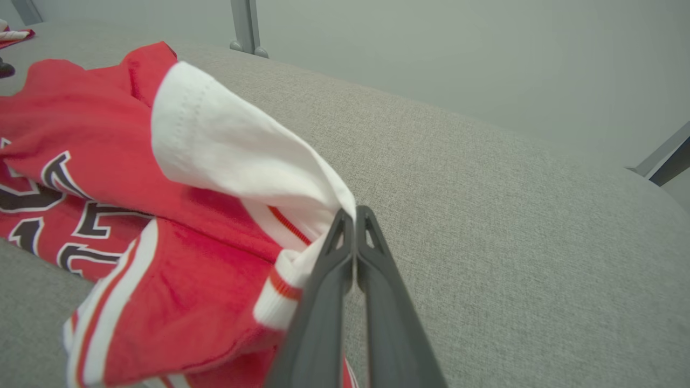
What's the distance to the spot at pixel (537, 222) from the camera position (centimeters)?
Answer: 21.5 centimeters
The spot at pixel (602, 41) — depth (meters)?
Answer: 0.427 meters
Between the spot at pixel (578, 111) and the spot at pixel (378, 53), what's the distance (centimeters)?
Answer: 41.9 centimeters
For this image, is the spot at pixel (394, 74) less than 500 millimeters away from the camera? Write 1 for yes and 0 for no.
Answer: 0
